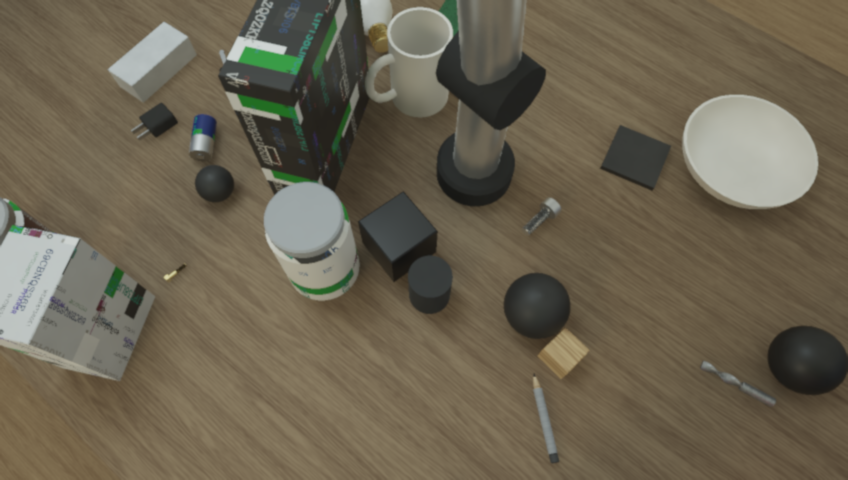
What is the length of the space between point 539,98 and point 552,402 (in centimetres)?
37.3

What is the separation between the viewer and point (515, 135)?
0.718 metres

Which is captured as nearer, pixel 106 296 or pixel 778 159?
pixel 106 296

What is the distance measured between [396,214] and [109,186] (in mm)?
348

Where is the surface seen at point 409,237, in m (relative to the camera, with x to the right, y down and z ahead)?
(-0.015, -0.003, 0.598)

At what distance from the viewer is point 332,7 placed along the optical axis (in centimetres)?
52.8

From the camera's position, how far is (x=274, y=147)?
1.872ft

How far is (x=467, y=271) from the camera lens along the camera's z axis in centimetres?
64.6

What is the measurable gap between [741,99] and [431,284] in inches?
17.23

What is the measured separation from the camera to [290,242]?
0.516 metres

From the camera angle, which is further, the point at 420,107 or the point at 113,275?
the point at 420,107

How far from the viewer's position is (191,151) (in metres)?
0.679

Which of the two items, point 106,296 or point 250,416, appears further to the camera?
point 250,416

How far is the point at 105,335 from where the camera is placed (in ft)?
1.819

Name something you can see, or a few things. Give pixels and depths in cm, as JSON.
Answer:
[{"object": "bulb", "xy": [377, 22], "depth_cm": 73.4}, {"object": "ball", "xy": [537, 305], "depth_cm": 56.4}]

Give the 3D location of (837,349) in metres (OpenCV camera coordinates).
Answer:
(0.384, 0.102, 0.548)

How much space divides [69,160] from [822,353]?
82.8 centimetres

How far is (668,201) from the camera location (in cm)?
68.3
